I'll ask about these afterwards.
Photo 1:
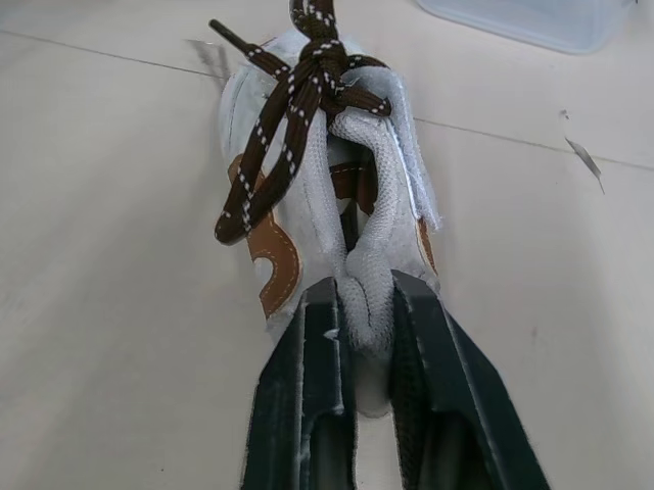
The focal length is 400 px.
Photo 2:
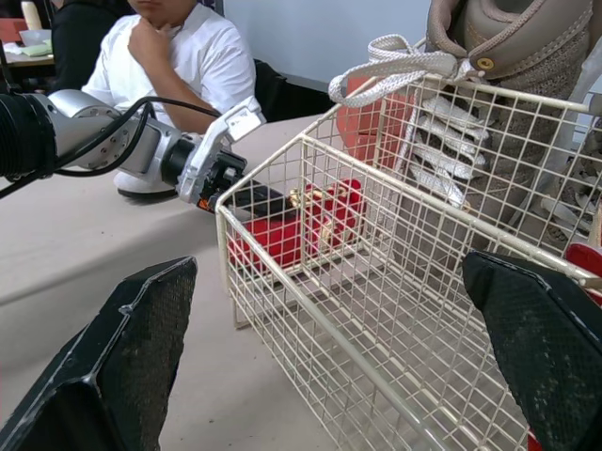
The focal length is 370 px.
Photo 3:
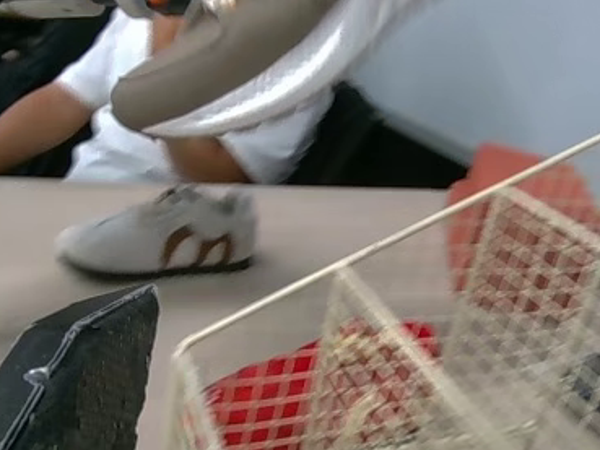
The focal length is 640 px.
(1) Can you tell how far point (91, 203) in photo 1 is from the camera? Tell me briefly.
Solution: 0.159 m from the camera.
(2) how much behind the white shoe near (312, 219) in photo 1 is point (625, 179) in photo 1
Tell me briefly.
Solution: Around 0.080 m, I think.
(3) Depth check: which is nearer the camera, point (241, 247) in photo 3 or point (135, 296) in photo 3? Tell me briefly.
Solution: It's point (135, 296) in photo 3.
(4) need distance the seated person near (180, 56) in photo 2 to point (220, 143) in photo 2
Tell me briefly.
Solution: I get 0.621 m.
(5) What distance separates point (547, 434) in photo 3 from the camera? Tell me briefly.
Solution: Around 0.351 m.
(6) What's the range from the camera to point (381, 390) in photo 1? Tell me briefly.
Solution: Approximately 0.081 m.
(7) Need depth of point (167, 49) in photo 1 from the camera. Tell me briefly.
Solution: Roughly 0.215 m.
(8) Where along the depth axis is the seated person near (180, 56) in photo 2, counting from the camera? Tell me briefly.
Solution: The seated person near (180, 56) in photo 2 sits about 0.841 m away.
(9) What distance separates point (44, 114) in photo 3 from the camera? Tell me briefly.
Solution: Somewhere near 1.049 m.
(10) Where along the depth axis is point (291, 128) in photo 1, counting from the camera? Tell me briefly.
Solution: It's about 0.102 m away.
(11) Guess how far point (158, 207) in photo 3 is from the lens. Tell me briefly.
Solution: Looks like 0.501 m.
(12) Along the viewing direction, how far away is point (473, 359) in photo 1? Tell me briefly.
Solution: Roughly 0.066 m.
